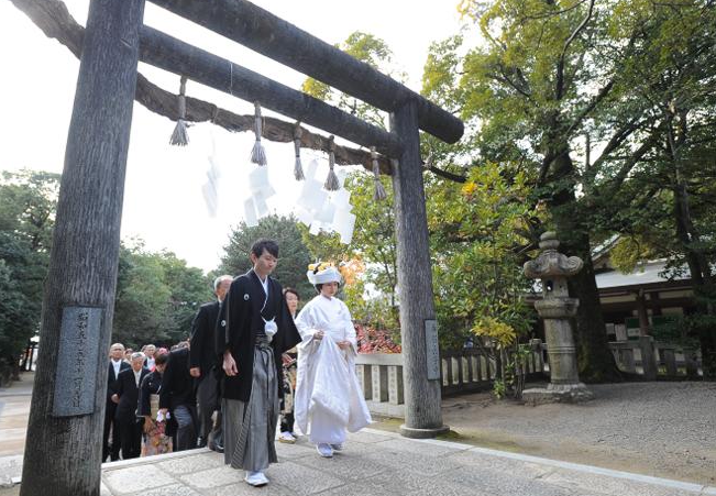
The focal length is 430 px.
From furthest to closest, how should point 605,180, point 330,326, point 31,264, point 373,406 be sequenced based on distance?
point 31,264, point 605,180, point 373,406, point 330,326

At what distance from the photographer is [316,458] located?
14.0 feet

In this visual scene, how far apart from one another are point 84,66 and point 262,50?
192cm

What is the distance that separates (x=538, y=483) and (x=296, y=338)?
2.40 metres

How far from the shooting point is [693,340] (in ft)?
32.7

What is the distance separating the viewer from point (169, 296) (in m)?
32.5

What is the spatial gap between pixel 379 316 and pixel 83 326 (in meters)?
6.44

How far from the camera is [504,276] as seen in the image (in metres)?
8.18

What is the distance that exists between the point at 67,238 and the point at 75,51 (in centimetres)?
158

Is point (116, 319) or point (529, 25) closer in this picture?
point (529, 25)

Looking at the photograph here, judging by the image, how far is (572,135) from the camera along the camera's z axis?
406 inches

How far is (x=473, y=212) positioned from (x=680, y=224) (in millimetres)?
5607

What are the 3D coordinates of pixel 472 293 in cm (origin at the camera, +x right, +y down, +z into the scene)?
(207, 83, 789)

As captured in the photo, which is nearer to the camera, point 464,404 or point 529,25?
point 464,404

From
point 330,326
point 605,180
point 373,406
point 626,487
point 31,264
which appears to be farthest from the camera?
point 31,264

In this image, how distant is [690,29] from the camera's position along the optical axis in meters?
7.73

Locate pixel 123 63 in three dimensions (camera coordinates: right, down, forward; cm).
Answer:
(-178, -140, 319)

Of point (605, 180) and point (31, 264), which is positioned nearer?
point (605, 180)

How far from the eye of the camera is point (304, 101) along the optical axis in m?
4.92

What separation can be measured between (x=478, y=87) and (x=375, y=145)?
7.26 meters

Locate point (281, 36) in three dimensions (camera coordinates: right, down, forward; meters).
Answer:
(-0.82, -2.23, 4.51)

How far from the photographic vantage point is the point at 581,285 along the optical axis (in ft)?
37.1

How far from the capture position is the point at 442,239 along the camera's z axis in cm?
920
